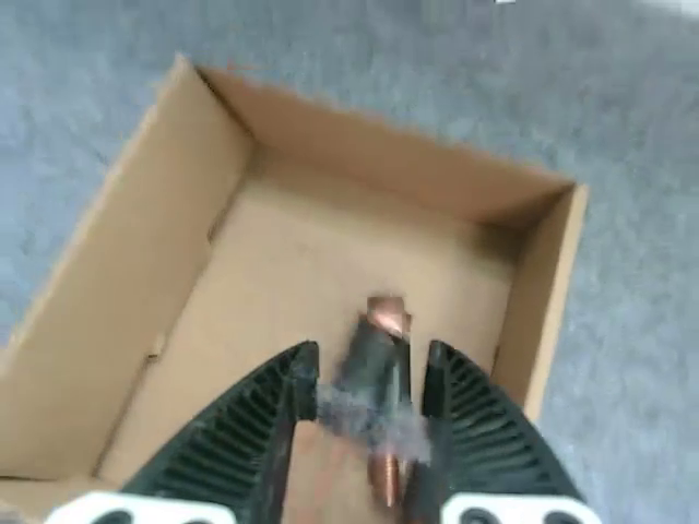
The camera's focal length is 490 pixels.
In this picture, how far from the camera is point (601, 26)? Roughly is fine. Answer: 10 inches
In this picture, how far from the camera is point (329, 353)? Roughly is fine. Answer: 8 inches
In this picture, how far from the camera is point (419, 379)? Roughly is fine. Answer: 8 inches
